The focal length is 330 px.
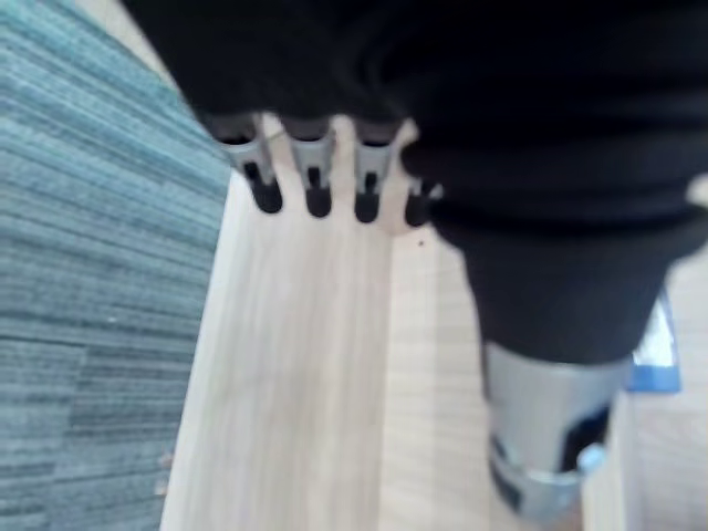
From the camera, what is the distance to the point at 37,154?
1.115 feet

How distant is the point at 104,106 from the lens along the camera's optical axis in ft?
1.285

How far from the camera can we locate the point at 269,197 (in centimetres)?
15.7

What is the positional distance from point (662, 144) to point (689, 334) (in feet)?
1.629

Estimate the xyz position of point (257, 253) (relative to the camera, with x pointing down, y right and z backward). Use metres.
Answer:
(-0.031, -0.143, -0.457)

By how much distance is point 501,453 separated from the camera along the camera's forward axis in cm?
9.6

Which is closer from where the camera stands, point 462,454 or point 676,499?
point 676,499

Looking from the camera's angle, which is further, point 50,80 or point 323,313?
point 323,313

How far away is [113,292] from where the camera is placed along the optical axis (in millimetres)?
379

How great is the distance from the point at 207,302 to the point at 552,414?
1.489 feet

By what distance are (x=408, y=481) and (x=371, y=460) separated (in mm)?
70

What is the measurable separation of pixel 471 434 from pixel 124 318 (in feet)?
1.661

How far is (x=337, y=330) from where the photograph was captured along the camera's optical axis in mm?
556

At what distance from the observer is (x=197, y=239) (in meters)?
0.458

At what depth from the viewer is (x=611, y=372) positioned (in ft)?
0.237

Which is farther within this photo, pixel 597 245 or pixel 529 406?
pixel 529 406

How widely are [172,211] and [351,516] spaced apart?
52.7 centimetres

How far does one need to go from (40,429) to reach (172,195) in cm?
28.9

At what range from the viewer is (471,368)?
549mm

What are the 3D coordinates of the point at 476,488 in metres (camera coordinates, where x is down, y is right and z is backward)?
(0.315, 0.172, -0.497)

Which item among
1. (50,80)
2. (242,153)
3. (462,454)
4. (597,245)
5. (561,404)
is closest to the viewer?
(597,245)

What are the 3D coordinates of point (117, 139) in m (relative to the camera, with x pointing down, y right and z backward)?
(-0.163, -0.290, -0.398)

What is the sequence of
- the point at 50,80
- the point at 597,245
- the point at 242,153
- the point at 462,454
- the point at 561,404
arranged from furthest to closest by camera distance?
the point at 462,454
the point at 50,80
the point at 242,153
the point at 561,404
the point at 597,245
